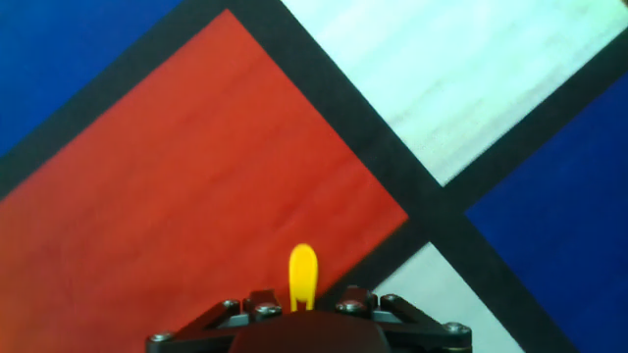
Prompt: Give me the range from the camera to the point at <145, 232>.
A) 0.24 m
B) 0.17 m
Response: A) 0.24 m

Prompt: In the actual world, the point at <199, 108> is how far from the point at <92, 282>?
A) 0.19 m
B) 0.06 m
C) 0.11 m
Response: C) 0.11 m

Prompt: Between the point at <145, 259> and the point at <58, 282>, what's the distance?
A) 0.05 m
B) 0.08 m
Response: A) 0.05 m

Prompt: I want to know how far the point at <199, 108> is from the camera.
A) 0.24 m
B) 0.39 m
Response: A) 0.24 m

Prompt: what is distance of the point at <131, 176> to the camera
A) 0.46 m
B) 0.24 m
C) 0.87 m
Response: B) 0.24 m

